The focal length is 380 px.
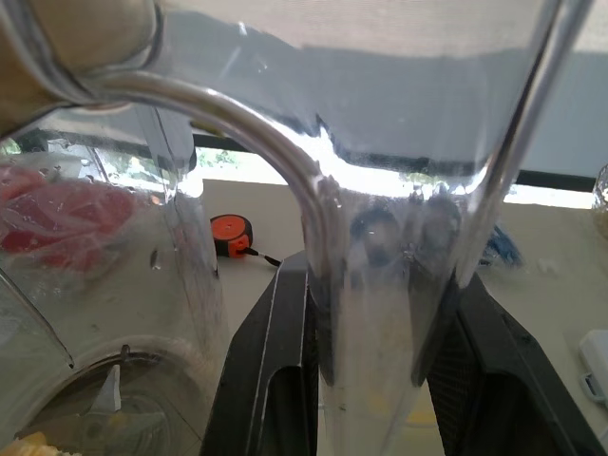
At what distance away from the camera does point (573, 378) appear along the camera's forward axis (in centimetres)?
30.3

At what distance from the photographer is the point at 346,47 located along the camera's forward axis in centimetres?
10.7

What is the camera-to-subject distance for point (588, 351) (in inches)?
11.62

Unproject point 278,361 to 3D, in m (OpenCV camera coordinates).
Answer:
(-0.003, 0.021, 0.059)

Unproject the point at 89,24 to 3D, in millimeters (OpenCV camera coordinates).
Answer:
(-34, -33, 59)

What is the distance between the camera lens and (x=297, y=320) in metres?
0.065

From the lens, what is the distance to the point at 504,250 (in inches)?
16.31

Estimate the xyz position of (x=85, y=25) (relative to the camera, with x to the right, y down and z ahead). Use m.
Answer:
(-0.034, -0.032, 0.059)

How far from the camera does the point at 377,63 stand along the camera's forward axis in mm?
112

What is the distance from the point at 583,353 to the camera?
29.5 cm

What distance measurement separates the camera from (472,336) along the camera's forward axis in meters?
0.063

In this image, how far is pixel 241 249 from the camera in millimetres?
394
